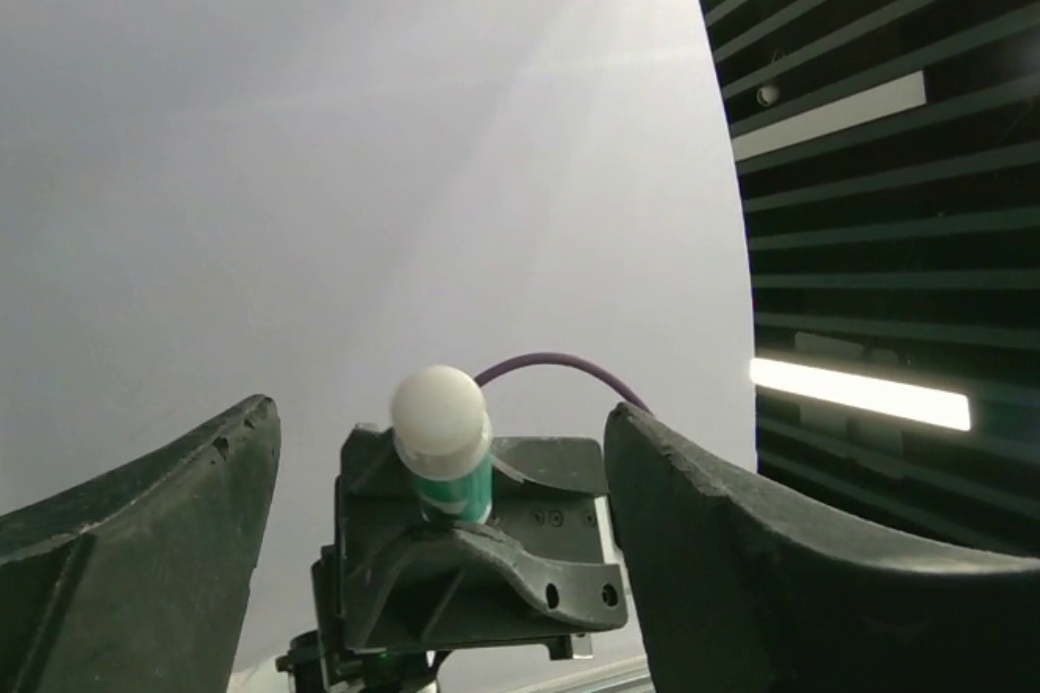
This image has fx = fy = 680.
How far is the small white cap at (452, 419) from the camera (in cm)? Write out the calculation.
Actual size ≈ 1.8 cm
Edges: (395, 431), (486, 413)
Apparent size = √((486 - 395)² + (431 - 413)²) = 93 px
Distance = focal length × actual size / apparent size = 680 × 1.8 / 93 = 13.2 cm
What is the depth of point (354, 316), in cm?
80.5
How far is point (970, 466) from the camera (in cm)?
204.8
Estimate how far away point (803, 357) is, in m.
2.68
